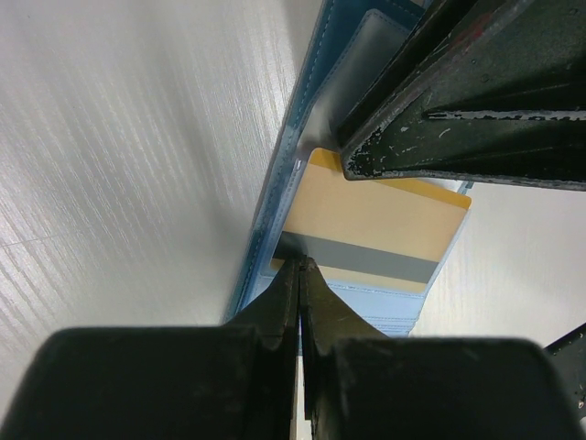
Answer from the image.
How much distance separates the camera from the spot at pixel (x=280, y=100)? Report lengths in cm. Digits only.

13.2

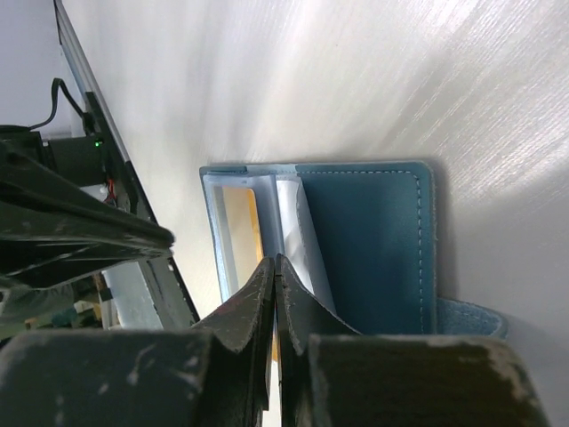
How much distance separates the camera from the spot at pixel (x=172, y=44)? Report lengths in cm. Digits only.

22.2

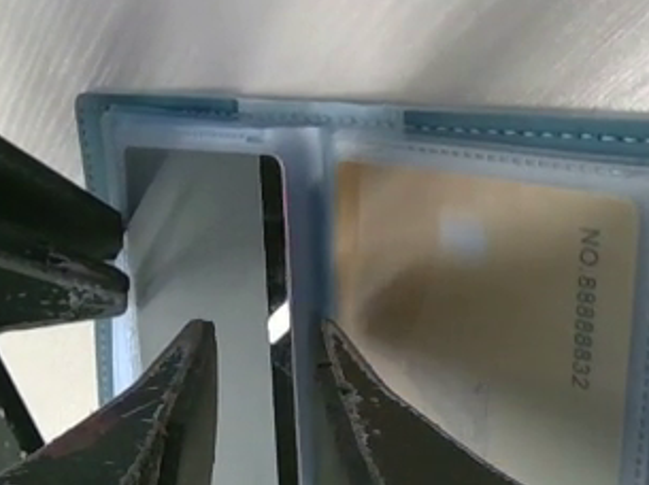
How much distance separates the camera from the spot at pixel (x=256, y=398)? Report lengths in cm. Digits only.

17.9

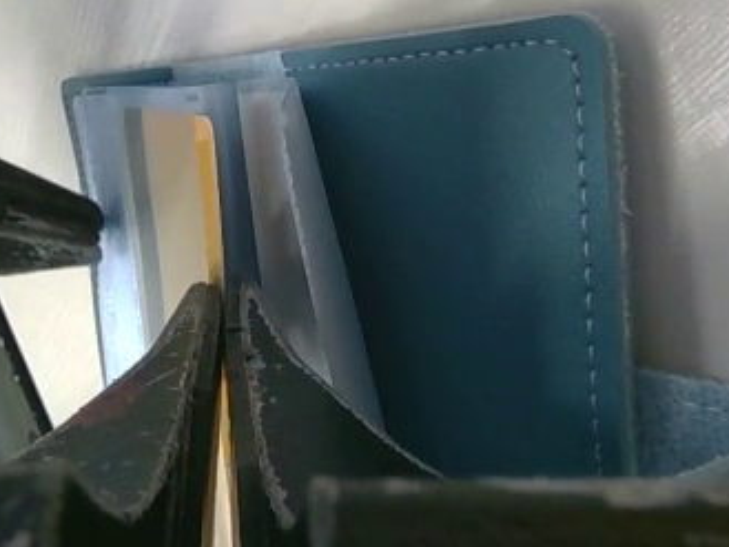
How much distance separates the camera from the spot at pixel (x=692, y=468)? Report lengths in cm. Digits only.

10.5

